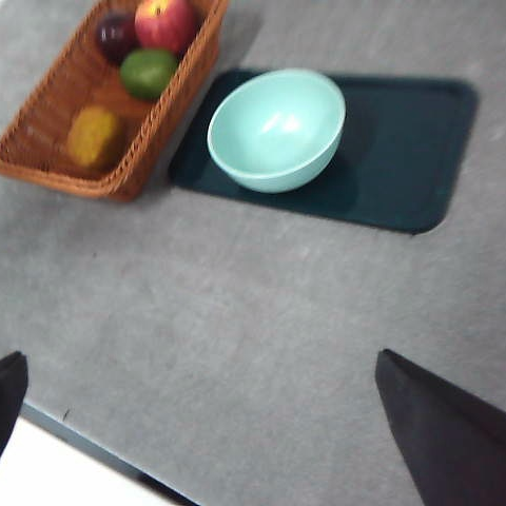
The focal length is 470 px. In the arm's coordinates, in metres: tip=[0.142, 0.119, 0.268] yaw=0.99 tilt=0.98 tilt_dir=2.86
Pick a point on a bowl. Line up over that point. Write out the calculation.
Bowl: pixel (278, 129)
Where the gripper would land: (348, 476)
Error right in the picture ≈ -0.017 m
Error up in the picture ≈ 0.302 m
Picture right, in the arm's axes = (cos(yaw), sin(yaw)) = (cos(0.99), sin(0.99)) = (0.549, 0.836)
Picture up, in the arm's axes = (-sin(yaw), cos(yaw)) = (-0.836, 0.549)
Move = error right * picture right + error up * picture up = -0.017 * (0.549, 0.836) + 0.302 * (-0.836, 0.549) = (-0.262, 0.152) m
Target = tip + move = (0.142, 0.119) + (-0.262, 0.152) = (-0.120, 0.271) m
Length of the move = sqrt((-0.262)^2 + 0.152^2) = 0.303 m
Lined up already (within 0.02 m)? 0.303 >= 0.02, so no
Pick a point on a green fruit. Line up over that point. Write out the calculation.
Green fruit: pixel (148, 72)
Where the gripper would land: (348, 476)
Error right in the picture ≈ -0.140 m
Error up in the picture ≈ 0.389 m
Picture right, in the arm's axes = (cos(yaw), sin(yaw)) = (cos(0.99), sin(0.99)) = (0.549, 0.836)
Picture up, in the arm's axes = (-sin(yaw), cos(yaw)) = (-0.836, 0.549)
Move = error right * picture right + error up * picture up = -0.140 * (0.549, 0.836) + 0.389 * (-0.836, 0.549) = (-0.402, 0.097) m
Target = tip + move = (0.142, 0.119) + (-0.402, 0.097) = (-0.260, 0.216) m
Length of the move = sqrt((-0.402)^2 + 0.097^2) = 0.414 m
Lined up already (within 0.02 m)? 0.414 >= 0.02, so no
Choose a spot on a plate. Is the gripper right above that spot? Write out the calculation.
Plate: pixel (405, 158)
Where the gripper would land: (348, 476)
Error right in the picture ≈ 0.085 m
Error up in the picture ≈ 0.247 m
Picture right, in the arm's axes = (cos(yaw), sin(yaw)) = (cos(0.99), sin(0.99)) = (0.549, 0.836)
Picture up, in the arm's axes = (-sin(yaw), cos(yaw)) = (-0.836, 0.549)
Move = error right * picture right + error up * picture up = 0.085 * (0.549, 0.836) + 0.247 * (-0.836, 0.549) = (-0.160, 0.207) m
Target = tip + move = (0.142, 0.119) + (-0.160, 0.207) = (-0.018, 0.326) m
Length of the move = sqrt((-0.160)^2 + 0.207^2) = 0.262 m
Lined up (within 0.02 m)? 0.262 >= 0.02, so no
